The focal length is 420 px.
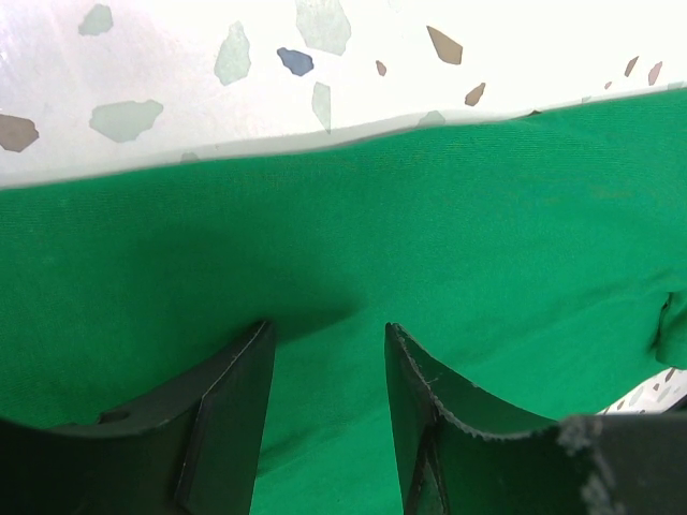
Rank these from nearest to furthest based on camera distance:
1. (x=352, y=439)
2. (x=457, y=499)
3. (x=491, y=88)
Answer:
(x=457, y=499) → (x=491, y=88) → (x=352, y=439)

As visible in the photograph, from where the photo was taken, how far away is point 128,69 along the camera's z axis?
102 mm

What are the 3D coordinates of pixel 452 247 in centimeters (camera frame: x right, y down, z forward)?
(4.2, -0.6, 17.2)

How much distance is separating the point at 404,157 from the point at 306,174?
0.037 metres

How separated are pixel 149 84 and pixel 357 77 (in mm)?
60

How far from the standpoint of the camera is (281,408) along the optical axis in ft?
0.540

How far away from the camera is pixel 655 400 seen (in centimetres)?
38.6

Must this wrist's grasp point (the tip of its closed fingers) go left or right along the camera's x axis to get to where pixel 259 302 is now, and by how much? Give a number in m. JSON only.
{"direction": "left", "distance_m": 0.023}

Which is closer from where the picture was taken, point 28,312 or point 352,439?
point 28,312

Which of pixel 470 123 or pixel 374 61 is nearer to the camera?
pixel 374 61

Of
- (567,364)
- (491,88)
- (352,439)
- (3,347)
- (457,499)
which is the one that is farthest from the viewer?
(567,364)

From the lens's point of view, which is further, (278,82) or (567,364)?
(567,364)

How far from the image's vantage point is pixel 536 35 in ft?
0.512

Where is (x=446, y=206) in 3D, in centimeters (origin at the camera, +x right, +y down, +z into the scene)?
(3.7, -2.1, 16.2)

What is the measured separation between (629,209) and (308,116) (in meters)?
0.188

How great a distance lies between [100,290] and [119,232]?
0.060 ft

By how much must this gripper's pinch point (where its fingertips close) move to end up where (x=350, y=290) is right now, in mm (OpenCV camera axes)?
(8, -14, 8)

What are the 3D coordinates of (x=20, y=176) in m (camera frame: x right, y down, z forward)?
(-0.080, -0.021, 0.101)

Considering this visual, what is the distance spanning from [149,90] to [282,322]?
0.273ft

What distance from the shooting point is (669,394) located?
0.399 m

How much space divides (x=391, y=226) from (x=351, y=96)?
0.156 ft

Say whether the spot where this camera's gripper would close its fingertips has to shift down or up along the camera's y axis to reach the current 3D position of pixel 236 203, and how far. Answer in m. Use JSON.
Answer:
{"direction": "up", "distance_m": 0.042}

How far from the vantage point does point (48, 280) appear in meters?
0.110

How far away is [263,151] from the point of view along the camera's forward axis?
12.6 cm

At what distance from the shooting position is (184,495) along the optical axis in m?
0.066

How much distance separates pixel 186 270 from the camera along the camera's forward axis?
4.98 inches

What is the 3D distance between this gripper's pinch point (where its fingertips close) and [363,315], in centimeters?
2.1
